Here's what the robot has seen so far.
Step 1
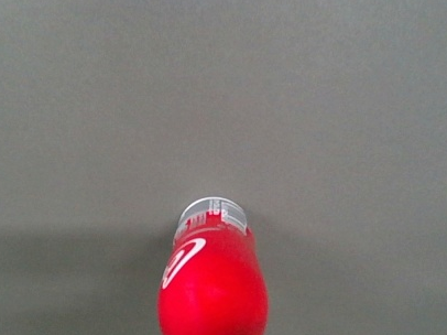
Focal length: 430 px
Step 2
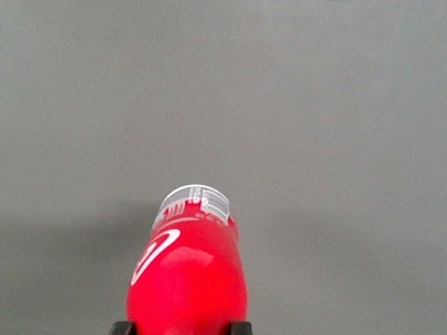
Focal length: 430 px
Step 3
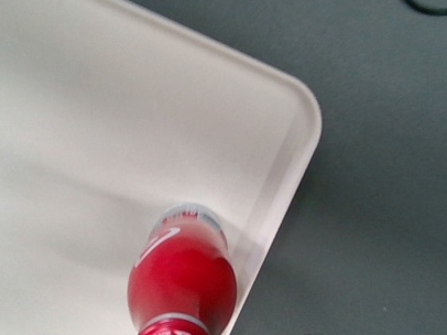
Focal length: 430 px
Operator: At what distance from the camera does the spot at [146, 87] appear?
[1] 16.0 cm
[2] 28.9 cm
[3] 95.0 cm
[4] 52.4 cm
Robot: 2
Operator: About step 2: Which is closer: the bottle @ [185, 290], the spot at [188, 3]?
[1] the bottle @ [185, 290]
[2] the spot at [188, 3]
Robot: 1
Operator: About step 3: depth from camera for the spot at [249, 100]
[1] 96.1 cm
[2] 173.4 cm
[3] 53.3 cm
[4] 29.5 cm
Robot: 4
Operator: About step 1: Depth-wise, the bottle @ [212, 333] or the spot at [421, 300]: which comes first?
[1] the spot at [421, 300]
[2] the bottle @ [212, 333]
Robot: 2
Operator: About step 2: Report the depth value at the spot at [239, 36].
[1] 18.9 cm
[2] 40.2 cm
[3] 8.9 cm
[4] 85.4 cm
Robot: 2
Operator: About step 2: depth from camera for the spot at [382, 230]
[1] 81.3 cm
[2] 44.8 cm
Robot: 2
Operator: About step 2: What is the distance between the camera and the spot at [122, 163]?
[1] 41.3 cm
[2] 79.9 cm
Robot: 1
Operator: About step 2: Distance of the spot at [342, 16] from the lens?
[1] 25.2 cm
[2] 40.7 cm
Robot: 2
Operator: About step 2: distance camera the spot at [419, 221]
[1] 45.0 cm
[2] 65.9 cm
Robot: 1
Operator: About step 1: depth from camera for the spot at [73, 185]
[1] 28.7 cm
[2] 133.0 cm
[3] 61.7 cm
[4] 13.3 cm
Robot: 1
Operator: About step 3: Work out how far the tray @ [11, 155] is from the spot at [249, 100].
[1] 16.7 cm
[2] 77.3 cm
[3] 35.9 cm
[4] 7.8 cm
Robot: 1
